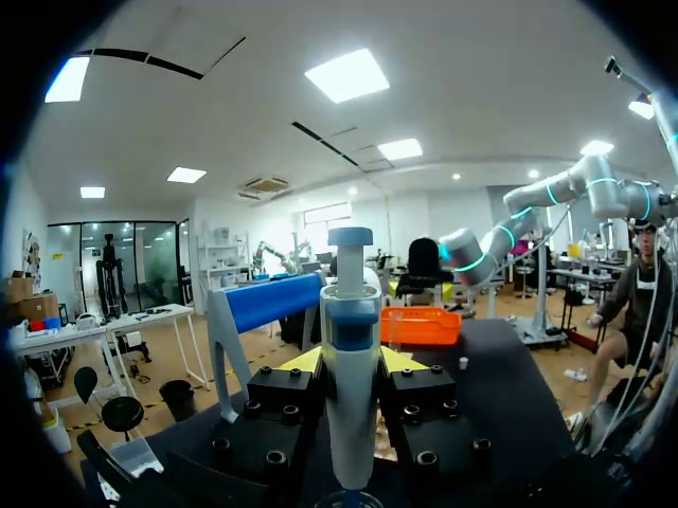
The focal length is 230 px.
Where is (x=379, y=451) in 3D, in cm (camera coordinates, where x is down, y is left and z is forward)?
(28.0, -4.5, 24.9)

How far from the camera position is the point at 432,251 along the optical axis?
18.30 inches

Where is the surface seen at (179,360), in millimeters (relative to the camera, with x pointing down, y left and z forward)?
(1130, 2009, 1914)

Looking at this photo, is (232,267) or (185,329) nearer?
(185,329)

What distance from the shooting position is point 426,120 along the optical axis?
88.32 inches

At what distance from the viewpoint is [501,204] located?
444.5cm

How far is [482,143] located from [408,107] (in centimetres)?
155.7

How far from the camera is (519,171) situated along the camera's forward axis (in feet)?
11.018

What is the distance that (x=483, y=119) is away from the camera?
201.2 centimetres

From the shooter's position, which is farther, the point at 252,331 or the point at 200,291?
the point at 200,291

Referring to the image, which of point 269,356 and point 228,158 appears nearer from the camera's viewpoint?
point 269,356

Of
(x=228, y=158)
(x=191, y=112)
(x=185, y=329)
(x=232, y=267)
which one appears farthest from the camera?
(x=232, y=267)

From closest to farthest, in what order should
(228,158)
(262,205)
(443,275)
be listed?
1. (443,275)
2. (228,158)
3. (262,205)

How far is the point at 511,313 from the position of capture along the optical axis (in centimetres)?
277.6

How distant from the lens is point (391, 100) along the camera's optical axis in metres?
1.877

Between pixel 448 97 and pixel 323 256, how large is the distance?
16.559 feet

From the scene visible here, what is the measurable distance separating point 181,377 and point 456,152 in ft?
15.983

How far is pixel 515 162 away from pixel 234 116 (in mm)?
4361

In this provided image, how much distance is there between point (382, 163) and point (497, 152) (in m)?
2.110

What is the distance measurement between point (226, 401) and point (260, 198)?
5193mm

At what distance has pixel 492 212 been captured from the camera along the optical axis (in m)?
4.560

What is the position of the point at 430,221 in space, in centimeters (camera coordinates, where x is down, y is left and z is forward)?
(-104.5, -195.5, 513.8)

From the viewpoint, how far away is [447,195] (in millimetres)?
4935
